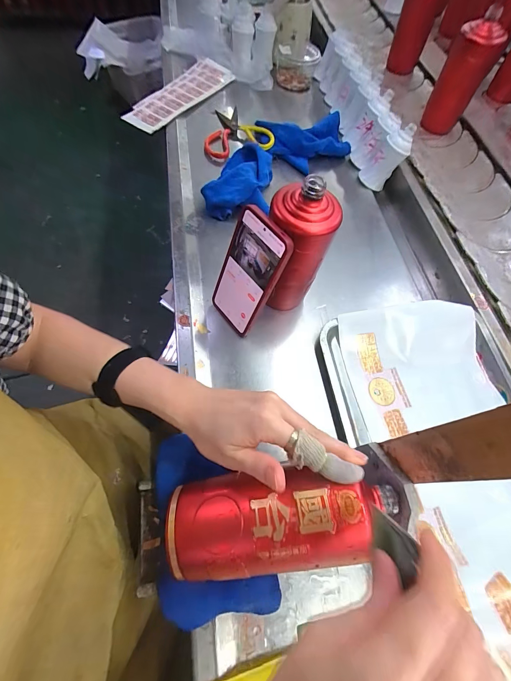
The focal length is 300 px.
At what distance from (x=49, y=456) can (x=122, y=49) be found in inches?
83.36

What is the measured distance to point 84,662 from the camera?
271 millimetres

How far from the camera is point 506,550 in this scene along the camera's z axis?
1.134 ft

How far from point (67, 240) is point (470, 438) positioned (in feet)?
5.310

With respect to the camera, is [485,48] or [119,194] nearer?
[485,48]

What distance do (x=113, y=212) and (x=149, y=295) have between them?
547mm

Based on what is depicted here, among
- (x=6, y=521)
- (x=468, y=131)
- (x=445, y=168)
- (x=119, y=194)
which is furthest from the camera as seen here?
(x=119, y=194)

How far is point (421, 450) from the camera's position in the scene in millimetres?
251

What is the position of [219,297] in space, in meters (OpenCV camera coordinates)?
(-0.054, -0.064, 0.451)

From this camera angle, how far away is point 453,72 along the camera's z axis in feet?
2.104

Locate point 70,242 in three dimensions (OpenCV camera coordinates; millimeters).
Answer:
(-836, -442, 1373)

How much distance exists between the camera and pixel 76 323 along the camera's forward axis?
35.0 cm

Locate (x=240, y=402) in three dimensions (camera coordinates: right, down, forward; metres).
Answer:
(-0.013, 0.055, 0.269)

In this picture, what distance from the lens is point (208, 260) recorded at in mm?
502

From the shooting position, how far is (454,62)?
0.627 meters

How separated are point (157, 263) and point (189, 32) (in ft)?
2.333

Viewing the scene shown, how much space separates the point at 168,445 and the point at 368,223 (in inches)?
21.57

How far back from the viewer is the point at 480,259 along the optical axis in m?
0.543

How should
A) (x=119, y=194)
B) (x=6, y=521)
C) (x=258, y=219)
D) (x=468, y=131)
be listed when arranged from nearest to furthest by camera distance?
(x=6, y=521) → (x=258, y=219) → (x=468, y=131) → (x=119, y=194)

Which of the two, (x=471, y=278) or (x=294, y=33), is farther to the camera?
(x=294, y=33)

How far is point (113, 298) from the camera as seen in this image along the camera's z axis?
1309 millimetres

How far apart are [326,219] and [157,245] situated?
1.251 m

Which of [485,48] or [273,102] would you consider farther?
[273,102]
